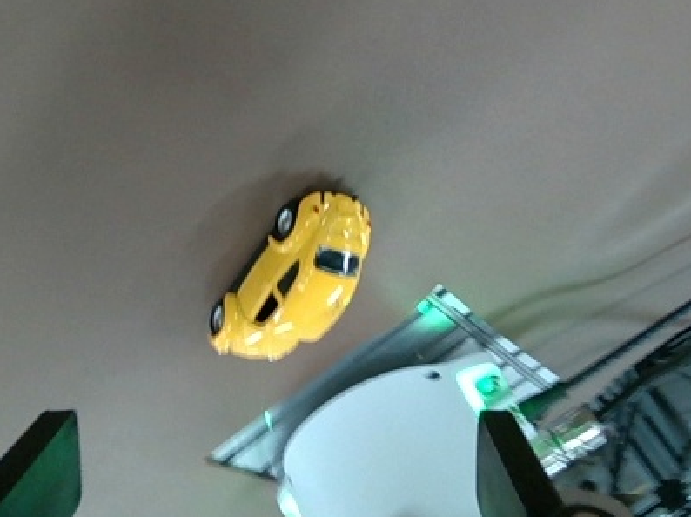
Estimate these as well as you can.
the yellow beetle car near (295, 289) camera depth (centimetres) = 31.3
